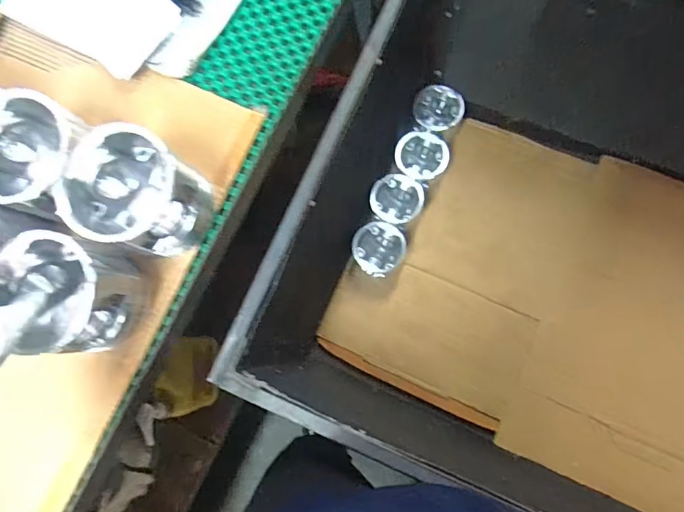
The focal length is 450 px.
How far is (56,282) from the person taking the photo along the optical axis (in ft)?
1.568

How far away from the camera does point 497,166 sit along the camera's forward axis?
3.903 ft

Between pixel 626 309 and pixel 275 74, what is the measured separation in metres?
1.211

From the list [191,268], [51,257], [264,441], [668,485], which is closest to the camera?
[51,257]

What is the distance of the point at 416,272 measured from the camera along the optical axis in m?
1.079

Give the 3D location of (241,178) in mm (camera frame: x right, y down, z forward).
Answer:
(-117, -90, 528)

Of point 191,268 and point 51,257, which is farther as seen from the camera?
point 191,268

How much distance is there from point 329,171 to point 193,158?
0.595 m

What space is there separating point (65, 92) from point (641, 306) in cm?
139.9

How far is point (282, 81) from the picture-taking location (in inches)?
21.25

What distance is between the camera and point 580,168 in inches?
44.14

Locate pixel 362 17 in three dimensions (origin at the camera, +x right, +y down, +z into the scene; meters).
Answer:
(0.031, -0.345, 0.652)

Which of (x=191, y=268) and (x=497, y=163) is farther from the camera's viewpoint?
(x=497, y=163)

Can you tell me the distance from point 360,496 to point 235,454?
0.619 meters

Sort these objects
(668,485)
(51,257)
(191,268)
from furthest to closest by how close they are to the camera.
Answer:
(668,485) → (191,268) → (51,257)

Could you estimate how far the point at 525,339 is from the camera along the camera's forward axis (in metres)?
1.052

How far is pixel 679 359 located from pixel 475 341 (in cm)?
63.3

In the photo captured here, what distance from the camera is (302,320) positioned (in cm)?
109.5

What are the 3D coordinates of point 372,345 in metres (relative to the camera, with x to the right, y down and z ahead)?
(0.076, 0.219, 1.078)

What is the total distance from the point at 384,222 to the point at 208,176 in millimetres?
579

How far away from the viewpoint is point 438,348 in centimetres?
106.1

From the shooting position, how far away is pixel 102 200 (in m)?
0.467

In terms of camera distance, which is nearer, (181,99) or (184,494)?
(181,99)
